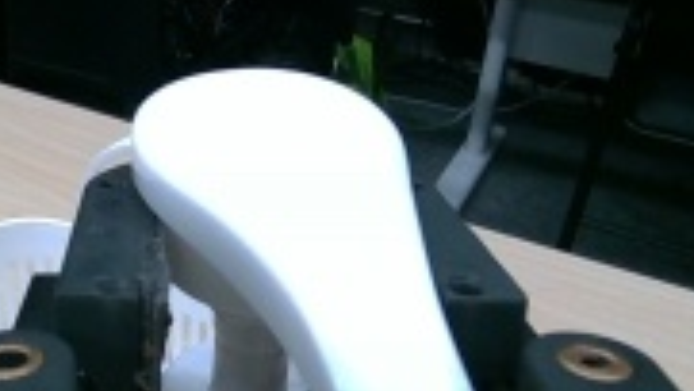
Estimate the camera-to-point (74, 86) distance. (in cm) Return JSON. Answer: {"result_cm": 186}
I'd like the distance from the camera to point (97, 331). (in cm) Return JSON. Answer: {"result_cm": 8}
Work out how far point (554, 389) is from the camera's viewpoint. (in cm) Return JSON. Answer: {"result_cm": 7}
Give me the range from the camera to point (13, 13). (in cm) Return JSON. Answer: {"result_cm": 181}
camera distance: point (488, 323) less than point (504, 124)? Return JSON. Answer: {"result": true}
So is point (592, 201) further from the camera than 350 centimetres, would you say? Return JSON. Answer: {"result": false}
